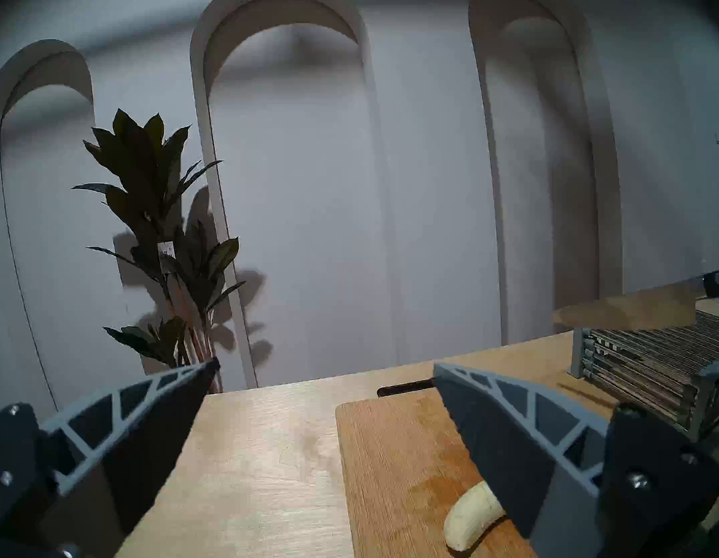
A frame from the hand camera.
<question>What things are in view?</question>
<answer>Gripper fingers, cutting board, banana, knife blade, metal rack, dark handle, plant, table, arched wall</answer>
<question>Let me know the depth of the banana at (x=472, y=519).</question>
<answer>About 0.232 metres.</answer>
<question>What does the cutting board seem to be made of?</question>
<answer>It seems to be made of wood.</answer>
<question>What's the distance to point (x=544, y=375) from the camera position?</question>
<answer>It's 0.498 metres away.</answer>
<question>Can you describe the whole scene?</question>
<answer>A robot gripper's two grey and black fingers reach over a pale table with a cutting board and a peeled banana on it. A knife blade rests near a metal rack on the right. Behind the table are a leafy plant and a pale wall with arched recesses.</answer>
